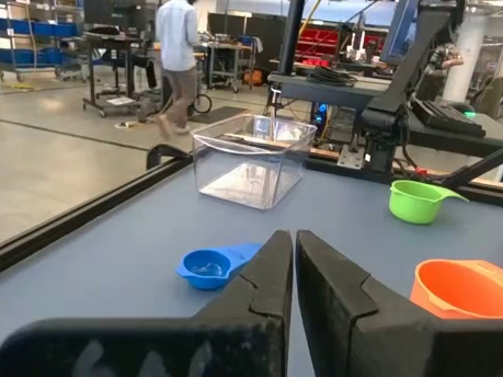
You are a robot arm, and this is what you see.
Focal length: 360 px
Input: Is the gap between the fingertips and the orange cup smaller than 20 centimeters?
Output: No
